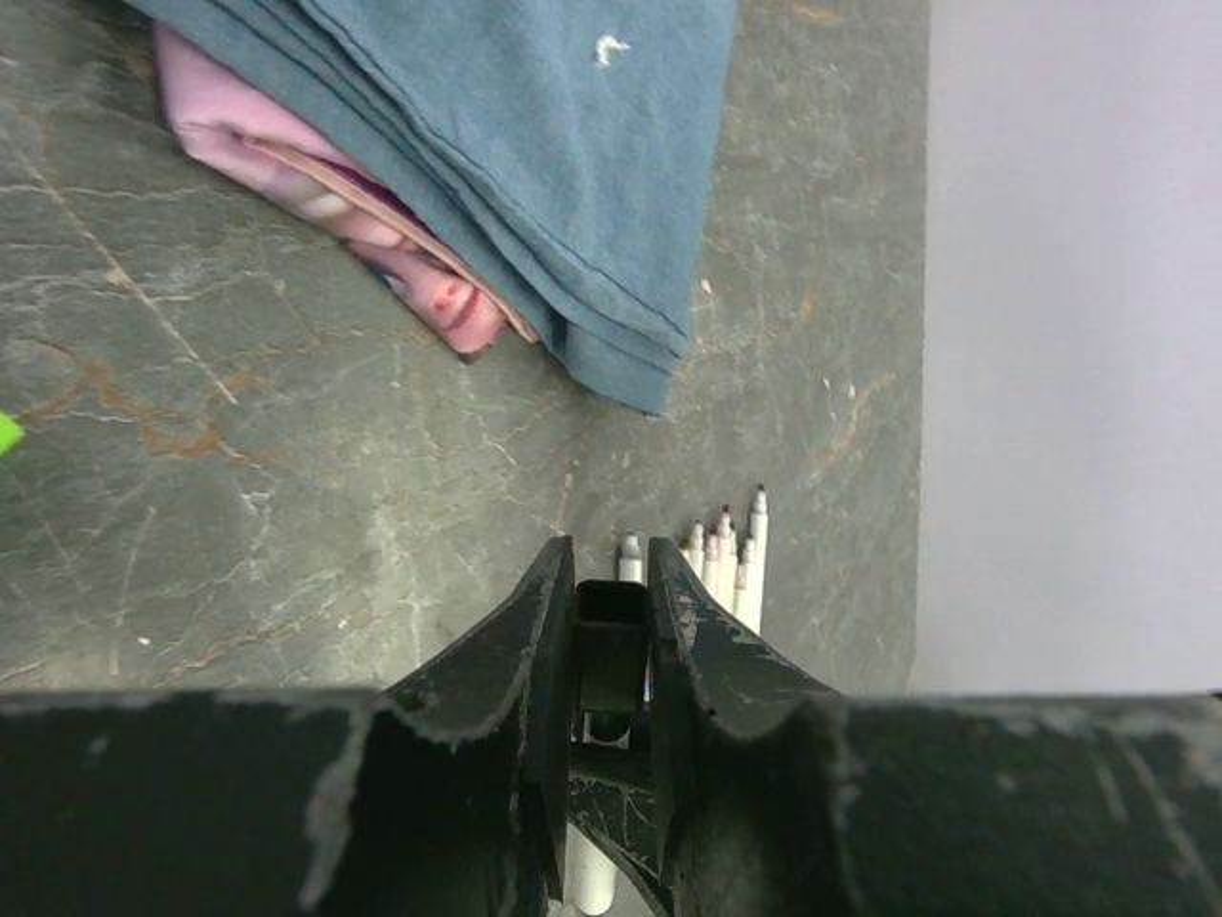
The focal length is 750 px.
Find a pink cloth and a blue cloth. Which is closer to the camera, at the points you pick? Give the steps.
Pink cloth: at (226, 125), depth ≈ 15.3 cm
Blue cloth: at (558, 167), depth ≈ 20.6 cm
Depths: 15.3 < 20.6
Answer: pink cloth
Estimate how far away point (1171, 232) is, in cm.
58.7
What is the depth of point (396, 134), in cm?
17.1
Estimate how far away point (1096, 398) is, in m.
0.625
